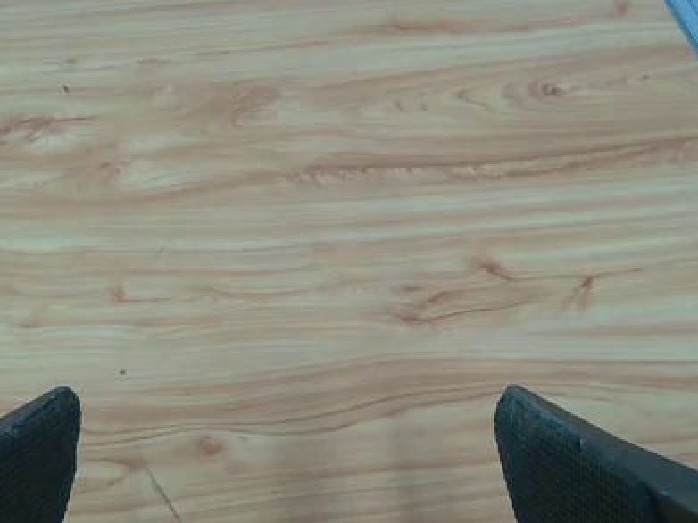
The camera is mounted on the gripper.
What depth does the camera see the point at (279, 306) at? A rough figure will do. Around 11 inches.
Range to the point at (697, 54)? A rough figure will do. Around 16 inches.
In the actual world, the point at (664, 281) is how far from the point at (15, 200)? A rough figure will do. Around 12 inches.
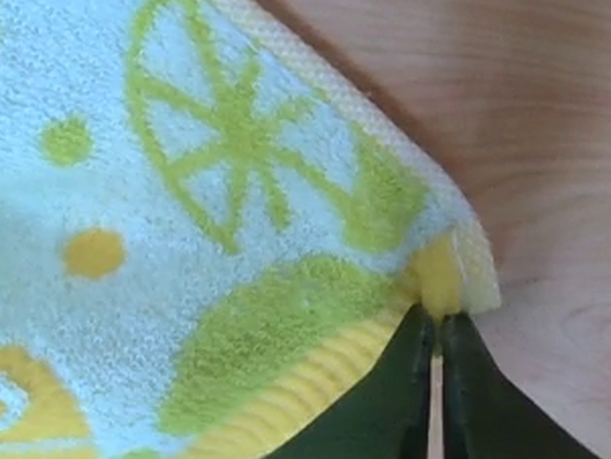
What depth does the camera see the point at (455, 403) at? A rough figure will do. Around 4 inches.
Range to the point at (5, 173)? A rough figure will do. Around 6 inches.
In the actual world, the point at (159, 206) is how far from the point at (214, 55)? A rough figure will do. Around 1 inch.
